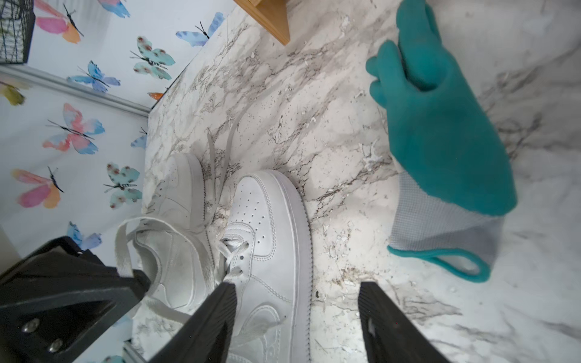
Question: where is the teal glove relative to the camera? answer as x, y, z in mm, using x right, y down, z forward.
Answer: (112, -22, 146)

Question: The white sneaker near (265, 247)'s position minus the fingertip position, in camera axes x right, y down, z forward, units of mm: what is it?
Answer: (-28, 15, 117)

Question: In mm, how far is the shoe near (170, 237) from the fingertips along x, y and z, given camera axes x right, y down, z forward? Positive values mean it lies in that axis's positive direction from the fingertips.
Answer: (-198, 37, 236)

